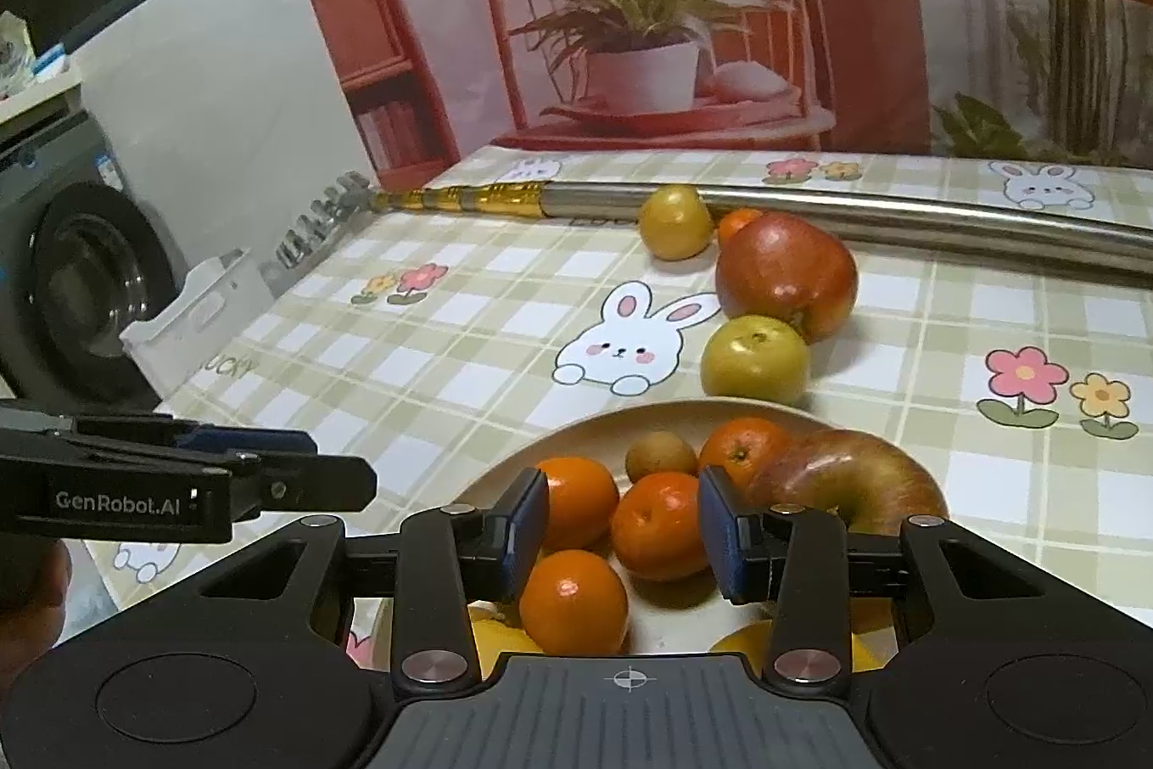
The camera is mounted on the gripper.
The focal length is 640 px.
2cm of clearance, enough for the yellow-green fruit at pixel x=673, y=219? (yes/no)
No.
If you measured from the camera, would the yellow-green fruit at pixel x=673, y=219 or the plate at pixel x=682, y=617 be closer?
The plate.
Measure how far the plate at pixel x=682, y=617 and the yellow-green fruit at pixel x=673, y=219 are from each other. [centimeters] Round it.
24cm.
